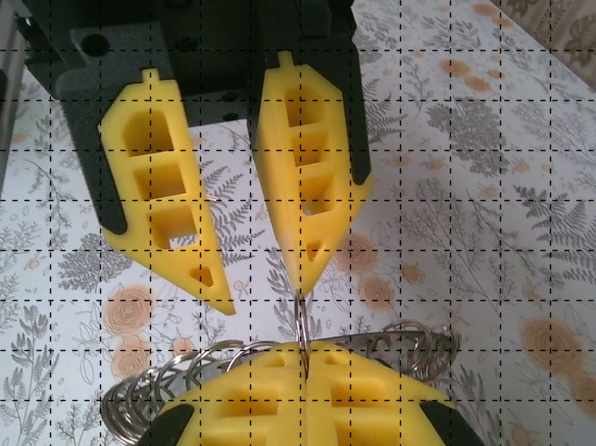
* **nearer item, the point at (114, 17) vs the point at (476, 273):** the point at (114, 17)
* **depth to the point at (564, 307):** 30.5cm
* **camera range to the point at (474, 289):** 31.2cm
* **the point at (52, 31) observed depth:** 8.7cm
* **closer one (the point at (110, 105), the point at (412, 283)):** the point at (110, 105)
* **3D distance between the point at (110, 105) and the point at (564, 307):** 36.1cm
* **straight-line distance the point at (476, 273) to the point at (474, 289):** 1.6cm
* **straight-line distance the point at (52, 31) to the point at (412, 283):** 29.3cm
